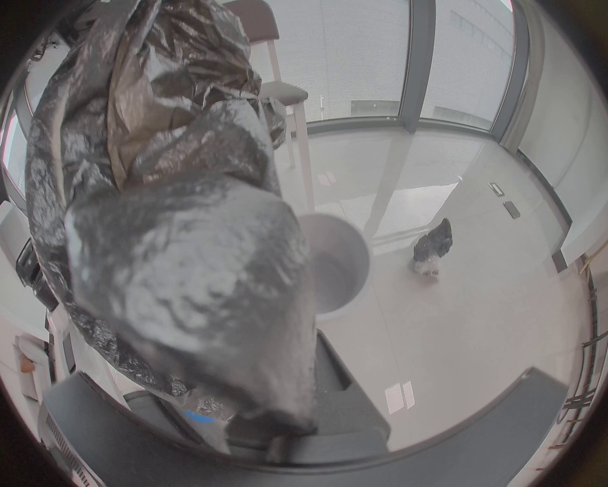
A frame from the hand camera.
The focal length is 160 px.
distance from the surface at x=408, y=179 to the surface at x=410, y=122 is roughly 26.1 in
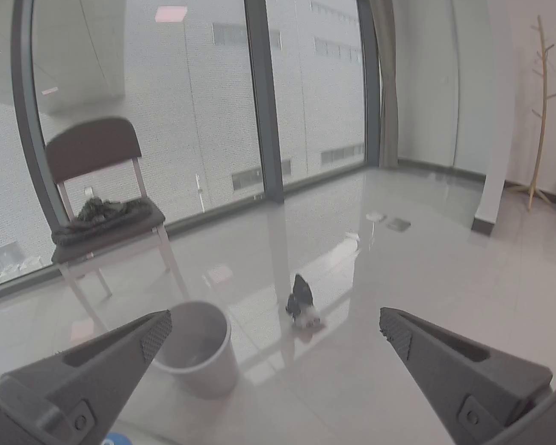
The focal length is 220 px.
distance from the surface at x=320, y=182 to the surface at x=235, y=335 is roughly 66.3 in
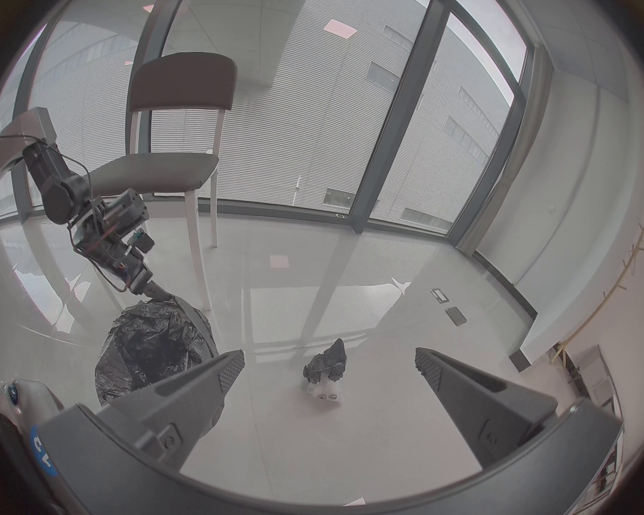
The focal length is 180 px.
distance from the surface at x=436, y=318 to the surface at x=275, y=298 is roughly 32.8 in
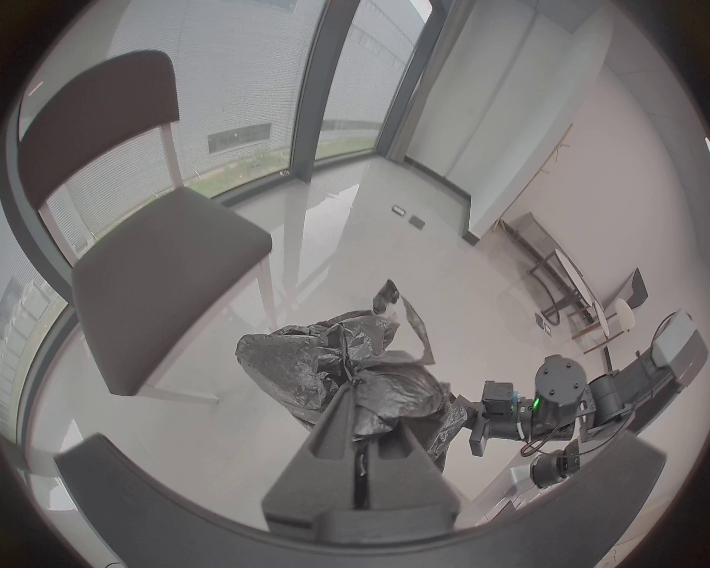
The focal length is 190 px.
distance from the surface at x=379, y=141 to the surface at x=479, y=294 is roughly 85.2 in
